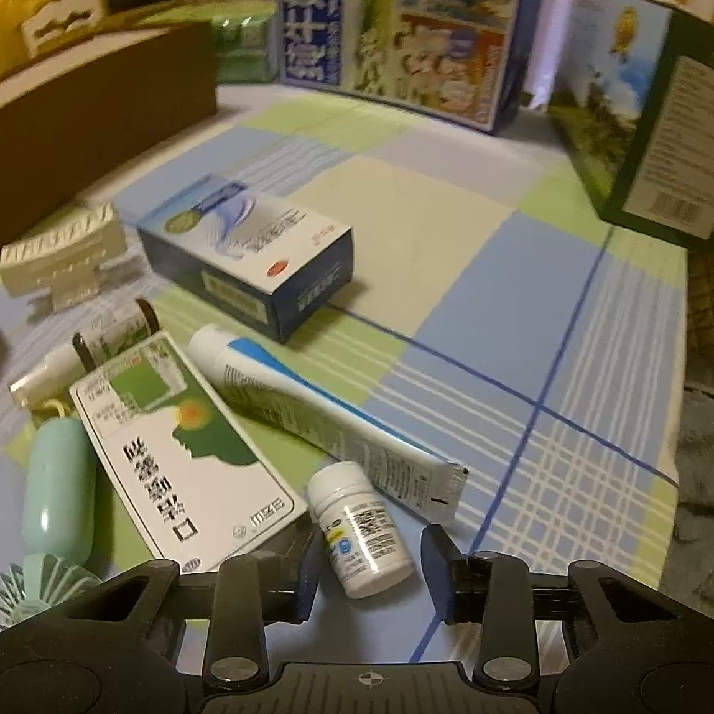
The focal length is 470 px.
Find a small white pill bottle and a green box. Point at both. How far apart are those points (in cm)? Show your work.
Small white pill bottle: pixel (369, 556), depth ≈ 15.7 cm
Green box: pixel (663, 109), depth ≈ 23.2 cm
Offset in the image plane ≈ 35.0 cm
Depth offset = 23.2 - 15.7 = 7.5 cm
Distance = √(offset in the image plane² + depth offset²) = √(35.0² + 7.5²) = 35.8 cm
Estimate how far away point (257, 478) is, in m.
0.17
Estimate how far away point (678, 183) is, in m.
0.28
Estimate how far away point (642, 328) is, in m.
0.27
